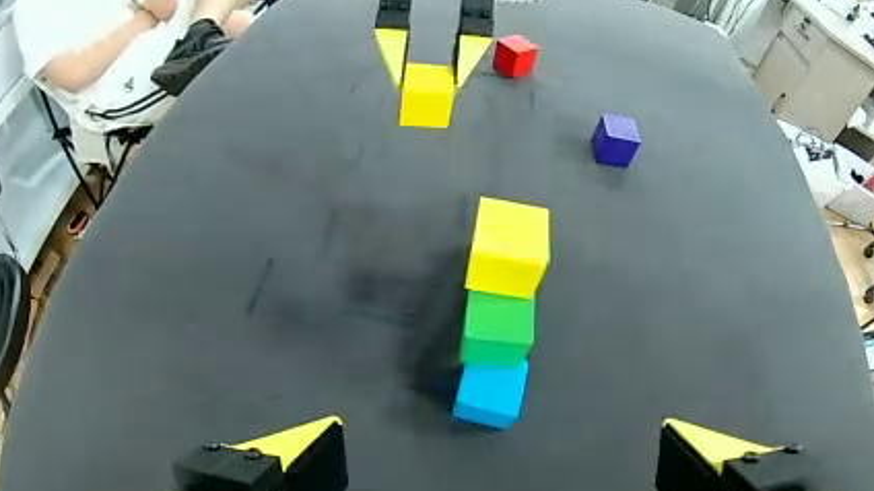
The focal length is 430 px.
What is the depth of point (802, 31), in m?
1.375
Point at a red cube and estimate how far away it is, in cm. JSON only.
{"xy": [514, 52], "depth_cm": 37.5}
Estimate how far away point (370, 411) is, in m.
0.213
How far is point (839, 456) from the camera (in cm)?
23.5
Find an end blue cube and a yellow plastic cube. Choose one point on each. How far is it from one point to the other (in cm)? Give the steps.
End blue cube: at (491, 393), depth ≈ 20.0 cm
Yellow plastic cube: at (427, 83), depth ≈ 23.9 cm
Gap in the image plane ≈ 17.3 cm
Depth gap = 23.9 − 20.0 = 3.9 cm
Distance = √(gap in the image plane² + depth gap²) = √(17.3² + 3.9²) = 17.7 cm
